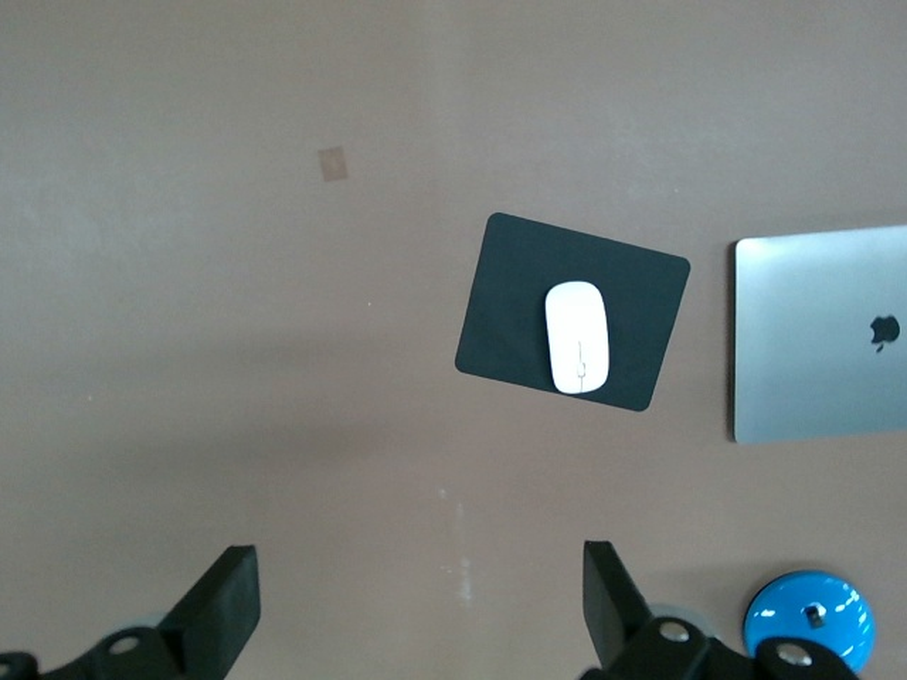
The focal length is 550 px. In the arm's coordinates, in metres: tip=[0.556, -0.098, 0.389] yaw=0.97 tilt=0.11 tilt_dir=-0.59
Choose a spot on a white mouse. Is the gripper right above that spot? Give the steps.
White mouse: pixel (574, 305)
Spot straight below the gripper: (446, 329)
Offset right in the picture ≈ 0.125 m
Offset up in the picture ≈ 0.024 m
Picture right, in the arm's axes = (cos(yaw), sin(yaw)) = (cos(0.97), sin(0.97)) = (0.565, 0.825)
Picture up, in the arm's axes = (-sin(yaw), cos(yaw)) = (-0.825, 0.565)
Move = offset right × picture right + offset up × picture up = 0.125 × (0.565, 0.825) + 0.024 × (-0.825, 0.565) = (0.051, 0.117) m
Target = tip + move = (0.556, -0.098) + (0.051, 0.117) = (0.607, 0.019) m
Distance to move = √(0.051² + 0.117²) = 0.128 m
Lined up (within 0.02 m)? 0.128 ≥ 0.02, so no
